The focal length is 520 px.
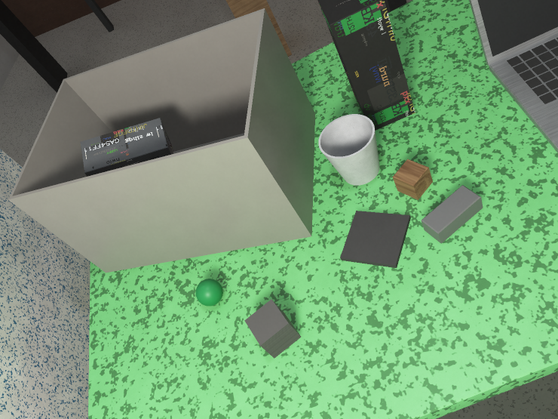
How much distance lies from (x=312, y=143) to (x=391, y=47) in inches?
8.16

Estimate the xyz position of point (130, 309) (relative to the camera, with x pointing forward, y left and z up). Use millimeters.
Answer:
(825, 238, -159)

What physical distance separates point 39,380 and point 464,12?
95.5 centimetres

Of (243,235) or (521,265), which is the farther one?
(243,235)

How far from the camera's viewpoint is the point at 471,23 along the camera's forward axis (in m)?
0.891

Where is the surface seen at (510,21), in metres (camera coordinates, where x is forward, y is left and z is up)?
(0.776, -0.344, 0.280)

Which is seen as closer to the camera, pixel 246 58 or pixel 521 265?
pixel 521 265

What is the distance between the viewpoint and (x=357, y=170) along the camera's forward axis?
74.7 centimetres

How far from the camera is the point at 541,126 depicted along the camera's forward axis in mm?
704

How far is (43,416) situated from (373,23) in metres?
0.772

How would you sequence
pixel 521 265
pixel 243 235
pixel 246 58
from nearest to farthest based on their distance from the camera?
pixel 521 265 → pixel 243 235 → pixel 246 58

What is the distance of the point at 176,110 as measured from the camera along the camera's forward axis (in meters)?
0.924

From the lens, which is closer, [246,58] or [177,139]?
[246,58]

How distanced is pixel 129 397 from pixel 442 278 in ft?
1.512

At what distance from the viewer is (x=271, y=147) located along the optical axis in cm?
67.4

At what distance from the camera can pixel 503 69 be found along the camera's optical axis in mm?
787

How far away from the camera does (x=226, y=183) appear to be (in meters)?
0.676

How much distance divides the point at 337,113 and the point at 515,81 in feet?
0.919

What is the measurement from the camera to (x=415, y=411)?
22.43 inches

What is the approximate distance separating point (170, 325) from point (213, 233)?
0.498 feet

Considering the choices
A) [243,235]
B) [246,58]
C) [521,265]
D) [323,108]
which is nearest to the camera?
[521,265]

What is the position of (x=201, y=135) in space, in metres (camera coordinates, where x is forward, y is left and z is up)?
(0.972, 0.145, 0.139)

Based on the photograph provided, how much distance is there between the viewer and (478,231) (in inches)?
26.15
